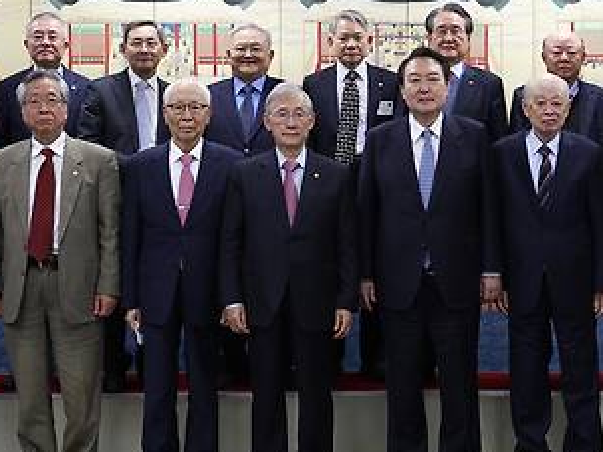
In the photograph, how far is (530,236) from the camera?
416 cm

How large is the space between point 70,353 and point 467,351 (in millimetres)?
1499

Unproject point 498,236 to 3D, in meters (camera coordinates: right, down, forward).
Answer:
(0.74, 0.04, 4.22)

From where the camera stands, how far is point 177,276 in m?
4.26

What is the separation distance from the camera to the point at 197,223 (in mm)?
4240

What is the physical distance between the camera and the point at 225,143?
4.89 metres

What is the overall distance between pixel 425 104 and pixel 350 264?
2.16ft

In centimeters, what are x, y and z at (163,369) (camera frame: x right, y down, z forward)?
(-52, 54, 434)

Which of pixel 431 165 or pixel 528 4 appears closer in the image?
pixel 431 165

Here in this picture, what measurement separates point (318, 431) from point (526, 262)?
1005 millimetres

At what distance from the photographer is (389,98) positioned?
4.94 meters

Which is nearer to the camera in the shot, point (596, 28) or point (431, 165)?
point (431, 165)

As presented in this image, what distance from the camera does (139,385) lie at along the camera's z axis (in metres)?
5.22

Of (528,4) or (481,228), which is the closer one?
(481,228)

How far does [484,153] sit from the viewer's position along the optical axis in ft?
13.7

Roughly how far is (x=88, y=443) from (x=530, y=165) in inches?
78.5

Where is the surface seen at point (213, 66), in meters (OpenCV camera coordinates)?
(-0.54, -0.99, 7.06)

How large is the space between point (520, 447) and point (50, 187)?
6.71 feet

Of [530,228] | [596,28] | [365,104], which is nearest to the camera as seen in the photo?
[530,228]

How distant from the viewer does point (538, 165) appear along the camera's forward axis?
4183mm

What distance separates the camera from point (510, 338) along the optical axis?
432cm

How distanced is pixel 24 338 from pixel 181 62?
307 cm

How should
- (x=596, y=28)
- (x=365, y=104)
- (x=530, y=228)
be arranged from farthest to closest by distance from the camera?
1. (x=596, y=28)
2. (x=365, y=104)
3. (x=530, y=228)
